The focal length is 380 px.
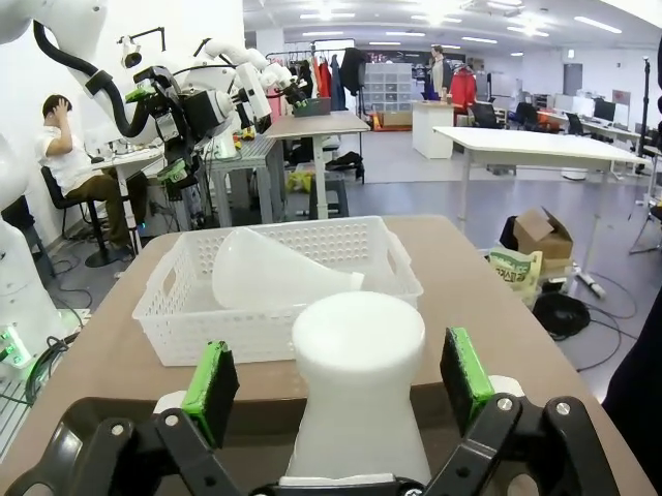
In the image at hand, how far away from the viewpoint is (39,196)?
104.34 inches

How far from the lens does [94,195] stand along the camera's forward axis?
2423 millimetres

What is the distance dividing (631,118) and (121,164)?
250.55 inches

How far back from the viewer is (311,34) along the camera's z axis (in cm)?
474.7

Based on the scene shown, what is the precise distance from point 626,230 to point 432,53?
3561 millimetres

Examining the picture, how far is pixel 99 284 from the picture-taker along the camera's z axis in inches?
94.34

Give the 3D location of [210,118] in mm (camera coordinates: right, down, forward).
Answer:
(-162, -177, 445)

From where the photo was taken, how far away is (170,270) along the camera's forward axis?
17.40 inches

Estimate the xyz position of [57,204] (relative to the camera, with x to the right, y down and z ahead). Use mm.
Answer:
(-2406, -443, 2587)

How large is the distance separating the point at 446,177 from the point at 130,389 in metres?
3.968

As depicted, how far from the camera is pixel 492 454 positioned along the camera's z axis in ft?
0.226

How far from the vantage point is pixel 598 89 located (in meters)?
4.462

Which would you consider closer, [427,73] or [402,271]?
[402,271]

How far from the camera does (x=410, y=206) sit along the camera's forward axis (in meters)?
3.174

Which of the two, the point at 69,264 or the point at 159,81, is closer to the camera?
the point at 159,81

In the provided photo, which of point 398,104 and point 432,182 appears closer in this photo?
point 432,182

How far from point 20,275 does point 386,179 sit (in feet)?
11.780

